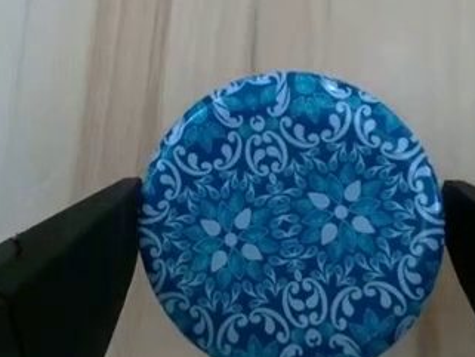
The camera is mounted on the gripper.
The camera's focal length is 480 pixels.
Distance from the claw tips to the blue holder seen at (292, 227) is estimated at 2.0 cm.
